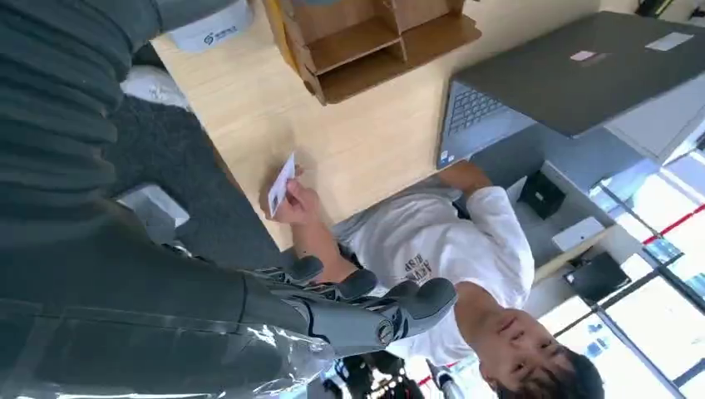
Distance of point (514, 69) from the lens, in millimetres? Roughly 586 mm from the viewpoint.
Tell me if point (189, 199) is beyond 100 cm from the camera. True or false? true
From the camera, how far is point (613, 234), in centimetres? I'd say 282.6 cm.
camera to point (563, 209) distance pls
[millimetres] Around 3088 mm.
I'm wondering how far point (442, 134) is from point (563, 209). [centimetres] My estimate is 288.3 cm.
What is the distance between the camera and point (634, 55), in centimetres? About 53.6 cm from the camera.
